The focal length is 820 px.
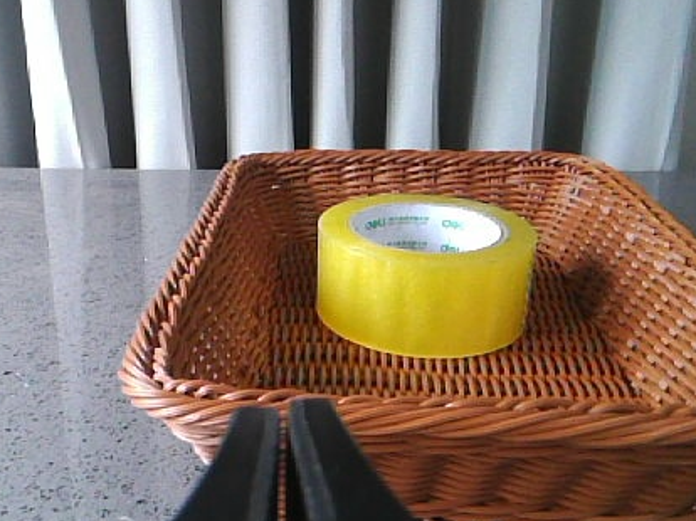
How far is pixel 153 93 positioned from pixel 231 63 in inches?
2.94

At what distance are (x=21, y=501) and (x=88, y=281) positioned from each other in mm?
215

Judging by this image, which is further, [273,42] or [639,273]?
[273,42]

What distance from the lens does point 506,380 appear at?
1.256 feet

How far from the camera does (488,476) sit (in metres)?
0.276

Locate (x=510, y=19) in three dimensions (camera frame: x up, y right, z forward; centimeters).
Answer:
(20.6, 13.8, 71.4)

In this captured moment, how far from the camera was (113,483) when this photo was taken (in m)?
0.320

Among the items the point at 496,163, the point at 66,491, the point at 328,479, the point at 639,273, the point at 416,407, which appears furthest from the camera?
the point at 496,163

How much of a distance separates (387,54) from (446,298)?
16.13 inches

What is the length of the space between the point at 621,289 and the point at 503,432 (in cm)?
20.2

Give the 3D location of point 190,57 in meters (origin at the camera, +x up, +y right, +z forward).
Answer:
(0.183, -0.142, 0.735)

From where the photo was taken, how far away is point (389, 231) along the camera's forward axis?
1.506 ft

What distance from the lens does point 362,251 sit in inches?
15.47

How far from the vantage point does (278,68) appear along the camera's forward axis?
28.67 inches

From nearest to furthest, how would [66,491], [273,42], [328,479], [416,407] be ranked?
[328,479] → [416,407] → [66,491] → [273,42]

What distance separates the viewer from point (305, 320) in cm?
43.8

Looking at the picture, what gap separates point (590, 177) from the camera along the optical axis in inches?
20.30

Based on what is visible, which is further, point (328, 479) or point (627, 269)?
point (627, 269)

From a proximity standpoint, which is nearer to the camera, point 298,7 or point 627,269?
point 627,269

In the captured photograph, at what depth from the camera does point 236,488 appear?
0.087 metres

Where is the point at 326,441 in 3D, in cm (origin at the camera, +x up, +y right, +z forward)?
(-2.1, -0.3, 9.7)

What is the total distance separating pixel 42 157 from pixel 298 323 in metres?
0.435

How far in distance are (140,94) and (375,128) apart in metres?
0.218
